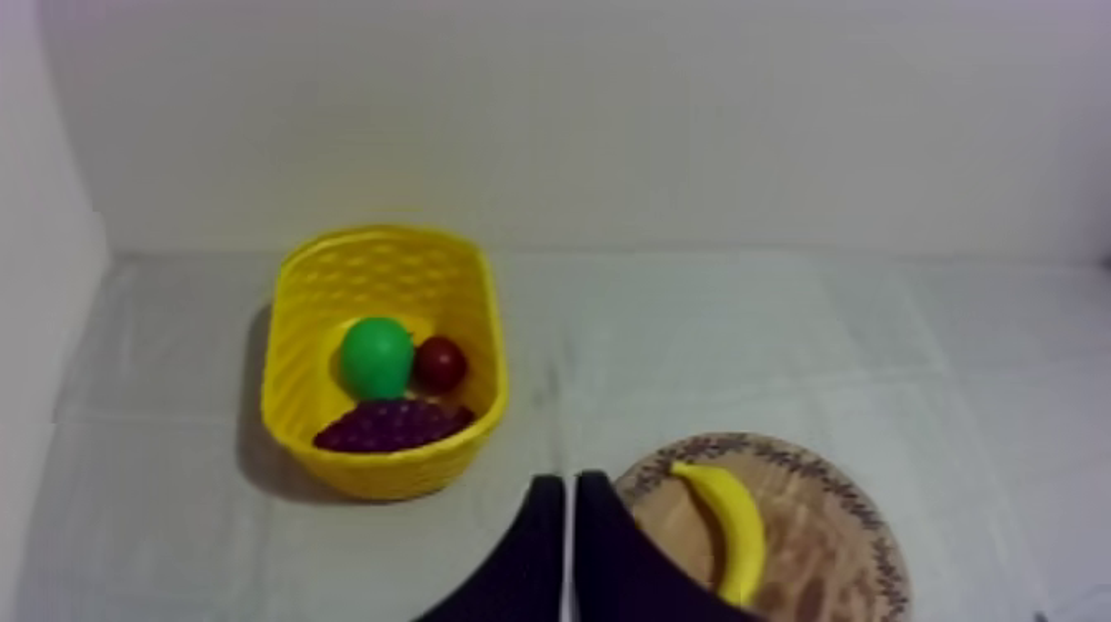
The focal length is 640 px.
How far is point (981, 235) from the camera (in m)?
0.830
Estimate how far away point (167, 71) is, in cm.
51.6
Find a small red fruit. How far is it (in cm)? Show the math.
Position in the image: (440, 363)
Opposite edges: (439, 336), (439, 394)
Span in pixels = 394 - 336 = 58 px
True span: about 5.4 cm
Distance from the camera = focal length * true span / span in pixels = 640 * 5.4 / 58 = 59.6 cm
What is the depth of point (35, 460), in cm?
46.2
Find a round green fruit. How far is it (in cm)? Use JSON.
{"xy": [376, 356], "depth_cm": 55.5}
